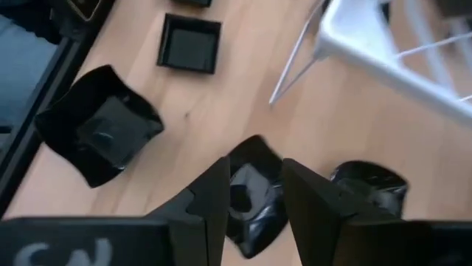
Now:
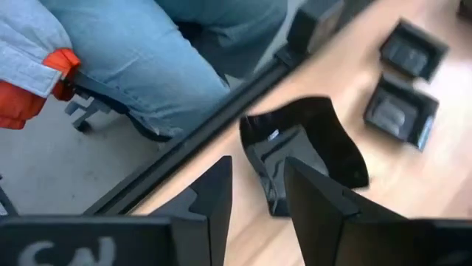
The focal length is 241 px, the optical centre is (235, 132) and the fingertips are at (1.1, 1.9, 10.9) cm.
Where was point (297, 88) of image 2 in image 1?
[99, 59]
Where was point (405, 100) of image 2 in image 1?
[198, 31]
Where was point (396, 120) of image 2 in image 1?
[193, 53]
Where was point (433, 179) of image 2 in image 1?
[237, 91]
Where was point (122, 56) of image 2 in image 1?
out of view
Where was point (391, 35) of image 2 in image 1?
out of view
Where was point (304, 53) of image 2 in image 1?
[84, 22]
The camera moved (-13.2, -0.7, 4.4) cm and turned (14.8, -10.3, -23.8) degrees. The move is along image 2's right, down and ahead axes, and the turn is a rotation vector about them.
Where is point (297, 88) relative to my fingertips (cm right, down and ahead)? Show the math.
Same point in image 1: (99, 59)
Lens distortion: small
Without the rotation = (99, 59) rotated by (-14.8, 10.3, 23.8) degrees = (180, 91)
Parallax in x = 180 - 297 = -117 px
Pixels from centre = 180 - 235 = -55 px
Depth = (focal length * move right - pixels from centre * move ahead) / parallax = (241 * (-13.2) - (-55) * 4.4) / (-117) = (-3181.2 - (-242)) / (-117) = -2939.2 / (-117) = 25.1 cm
Right of the camera = (x - centre x) * depth / focal length = (297 - 235) * 25.1 / 241 = 6.5 cm
Down from the camera = (y - centre y) * depth / focal length = (88 - 132) * 25.1 / 241 = -4.6 cm
From the fingertips = (right, down, depth) - fingertips = (6.5, -4.6, 25.1) - (1.1, 1.9, 10.9) = (5.4, -6.5, 14.2) cm
Between the fingers? no
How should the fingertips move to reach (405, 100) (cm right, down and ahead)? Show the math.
Same point in image 1: (198, 31)
Lens distortion: small
Without the rotation = (198, 31) rotated by (-14.8, 10.3, 23.8) degrees = (270, 100)
Parallax in x = 270 - 405 = -135 px
Pixels from centre = 270 - 235 = 35 px
Depth = (focal length * move right - pixels from centre * move ahead) / parallax = (241 * (-13.2) - 35 * 4.4) / (-135) = (-3181.2 - 154) / (-135) = -3335.2 / (-135) = 24.7 cm
Right of the camera: about 17.7 cm
Down from the camera: about -3.4 cm
From the fingertips = (right, down, depth) - fingertips = (17.7, -3.4, 24.7) - (1.1, 1.9, 10.9) = (16.6, -5.3, 13.8) cm
Between the fingers? no
